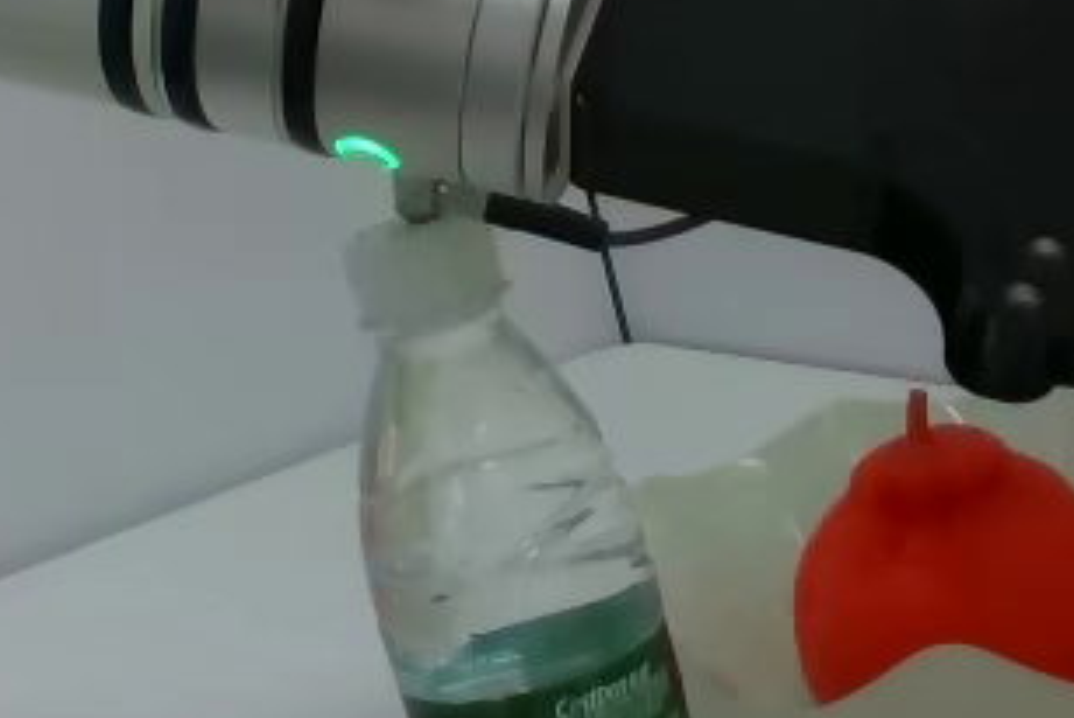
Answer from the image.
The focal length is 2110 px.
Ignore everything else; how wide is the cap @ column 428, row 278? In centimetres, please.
2.2 centimetres
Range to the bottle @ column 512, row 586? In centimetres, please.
42.3 centimetres
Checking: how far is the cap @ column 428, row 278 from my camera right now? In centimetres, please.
42.3 centimetres
